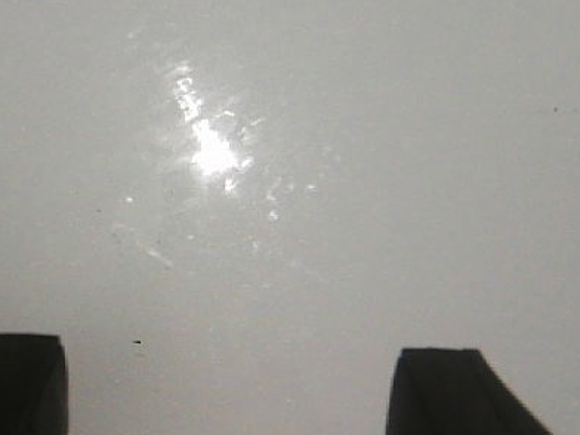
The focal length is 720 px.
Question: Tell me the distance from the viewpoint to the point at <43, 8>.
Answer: Around 40.6 cm.

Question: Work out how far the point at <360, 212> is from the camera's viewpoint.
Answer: Around 35.3 cm.

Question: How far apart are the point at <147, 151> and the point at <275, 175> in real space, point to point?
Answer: The distance is about 6.7 cm.

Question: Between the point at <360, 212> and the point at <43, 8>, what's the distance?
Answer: About 21.6 cm, straight-line.

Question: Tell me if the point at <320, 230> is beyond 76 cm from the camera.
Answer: No.

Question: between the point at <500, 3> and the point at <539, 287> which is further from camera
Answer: My answer is the point at <500, 3>.

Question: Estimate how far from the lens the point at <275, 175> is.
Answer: The point at <275, 175> sits about 36.1 cm away.

